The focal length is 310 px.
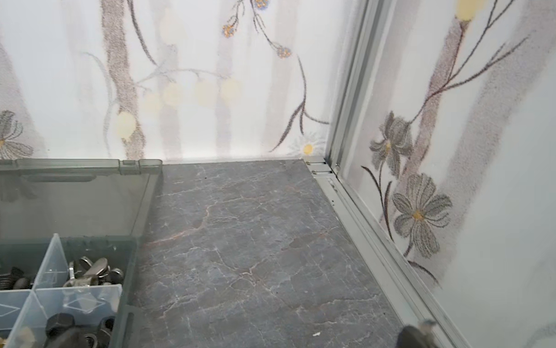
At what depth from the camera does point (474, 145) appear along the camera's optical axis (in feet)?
1.241

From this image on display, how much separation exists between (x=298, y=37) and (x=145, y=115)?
28.7 centimetres

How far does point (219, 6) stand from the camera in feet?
1.536

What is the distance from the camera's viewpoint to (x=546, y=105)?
31.4cm

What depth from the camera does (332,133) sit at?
2.047 feet

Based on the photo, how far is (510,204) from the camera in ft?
1.137

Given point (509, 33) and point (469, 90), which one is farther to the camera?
point (469, 90)

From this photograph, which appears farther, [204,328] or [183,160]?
[183,160]

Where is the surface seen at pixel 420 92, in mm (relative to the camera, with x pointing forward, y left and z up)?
(448, -188, 104)

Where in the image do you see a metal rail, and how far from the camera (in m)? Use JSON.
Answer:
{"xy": [381, 269], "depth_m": 0.421}

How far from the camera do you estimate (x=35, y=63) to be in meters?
0.424

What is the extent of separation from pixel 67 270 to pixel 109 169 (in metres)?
0.208

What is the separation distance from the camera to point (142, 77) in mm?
482

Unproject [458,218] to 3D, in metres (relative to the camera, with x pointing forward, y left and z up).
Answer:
(0.404, -0.212, -0.050)

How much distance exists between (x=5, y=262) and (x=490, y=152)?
0.524 meters

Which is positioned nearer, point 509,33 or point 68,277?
point 68,277

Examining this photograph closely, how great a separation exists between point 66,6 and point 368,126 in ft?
1.661

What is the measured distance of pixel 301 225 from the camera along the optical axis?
449mm
